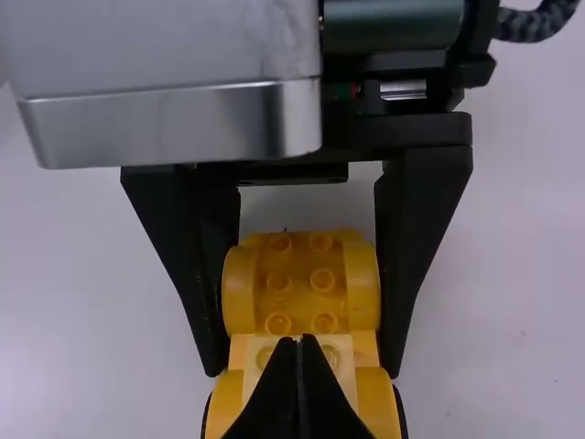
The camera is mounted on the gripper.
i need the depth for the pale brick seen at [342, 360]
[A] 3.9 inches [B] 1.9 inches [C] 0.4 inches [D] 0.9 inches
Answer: A
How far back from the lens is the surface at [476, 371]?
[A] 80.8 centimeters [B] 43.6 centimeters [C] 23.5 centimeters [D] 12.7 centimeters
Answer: D
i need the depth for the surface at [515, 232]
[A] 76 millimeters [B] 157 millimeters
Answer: B
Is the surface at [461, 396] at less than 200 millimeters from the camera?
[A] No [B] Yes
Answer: B
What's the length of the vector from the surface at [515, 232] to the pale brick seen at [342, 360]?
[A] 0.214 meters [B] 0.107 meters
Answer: B
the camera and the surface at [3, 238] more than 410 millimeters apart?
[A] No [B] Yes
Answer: A
